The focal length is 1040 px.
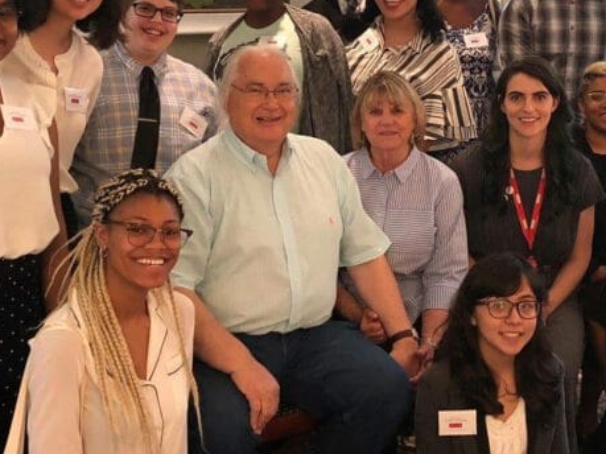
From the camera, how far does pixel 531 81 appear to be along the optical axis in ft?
9.89

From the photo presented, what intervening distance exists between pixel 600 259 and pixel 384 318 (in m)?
0.83

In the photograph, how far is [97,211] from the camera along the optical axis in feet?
7.12

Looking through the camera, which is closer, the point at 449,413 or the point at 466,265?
the point at 449,413

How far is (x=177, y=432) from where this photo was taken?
2.20 meters

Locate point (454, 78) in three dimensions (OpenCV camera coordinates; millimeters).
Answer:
(499, -488, 3386)

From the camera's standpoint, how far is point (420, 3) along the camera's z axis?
11.1 feet

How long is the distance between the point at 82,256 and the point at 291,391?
0.80m

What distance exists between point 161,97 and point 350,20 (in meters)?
1.07

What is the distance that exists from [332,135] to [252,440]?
4.08 ft

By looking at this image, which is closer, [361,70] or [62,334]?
[62,334]

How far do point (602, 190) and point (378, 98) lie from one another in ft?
2.58

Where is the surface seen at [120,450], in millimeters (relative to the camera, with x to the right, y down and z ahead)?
(-357, 439, 2116)

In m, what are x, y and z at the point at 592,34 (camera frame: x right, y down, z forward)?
(1.05, -0.69, 3.69)

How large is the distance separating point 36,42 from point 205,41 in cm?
184

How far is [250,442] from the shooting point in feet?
8.26

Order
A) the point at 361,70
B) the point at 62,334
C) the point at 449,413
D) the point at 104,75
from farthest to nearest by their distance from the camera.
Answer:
the point at 361,70 > the point at 104,75 > the point at 449,413 > the point at 62,334

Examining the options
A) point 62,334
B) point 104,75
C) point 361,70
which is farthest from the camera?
point 361,70

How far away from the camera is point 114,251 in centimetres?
214

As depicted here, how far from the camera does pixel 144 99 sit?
2.95m

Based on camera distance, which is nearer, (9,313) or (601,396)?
(9,313)

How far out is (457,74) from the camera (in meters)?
3.39

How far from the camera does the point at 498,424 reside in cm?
250
